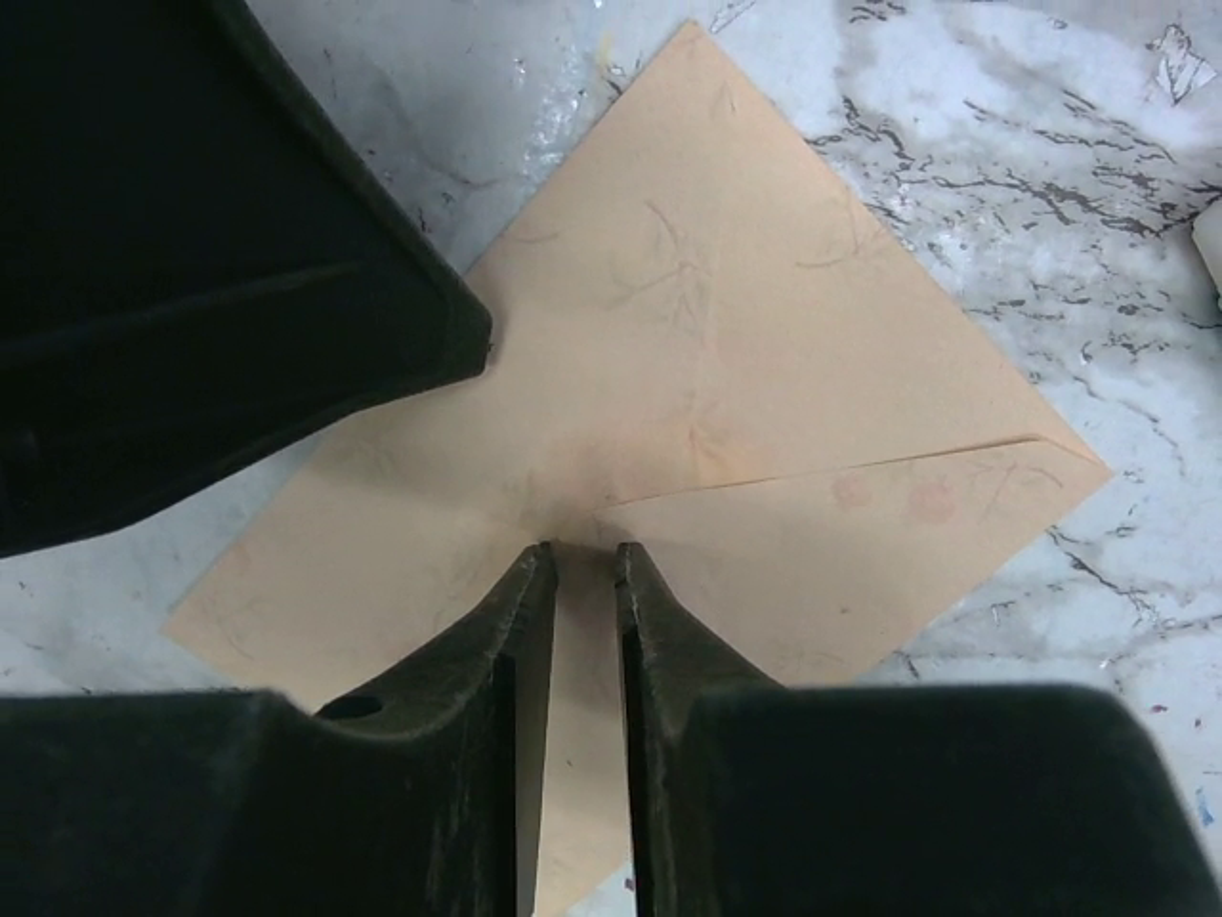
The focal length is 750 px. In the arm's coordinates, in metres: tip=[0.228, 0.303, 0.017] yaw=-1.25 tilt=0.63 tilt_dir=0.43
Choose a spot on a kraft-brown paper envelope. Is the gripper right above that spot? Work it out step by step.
Kraft-brown paper envelope: pixel (736, 383)
Spot straight below the gripper: (590, 554)
Gap right in the picture ≈ 0.029 m
Gap up in the picture ≈ 0.036 m
Picture right, in the arm's axes = (cos(yaw), sin(yaw)) = (cos(-1.25), sin(-1.25)) = (0.315, -0.949)
Picture up, in the arm's axes = (-sin(yaw), cos(yaw)) = (0.949, 0.315)
Move = gap right × picture right + gap up × picture up = 0.029 × (0.315, -0.949) + 0.036 × (0.949, 0.315) = (0.043, -0.016) m
New position = tip + move = (0.228, 0.303) + (0.043, -0.016) = (0.271, 0.287) m
Distance to move = √(0.043² + (-0.016)²) = 0.046 m
Lined up (within 0.02 m)? 0.046 ≥ 0.02, so no
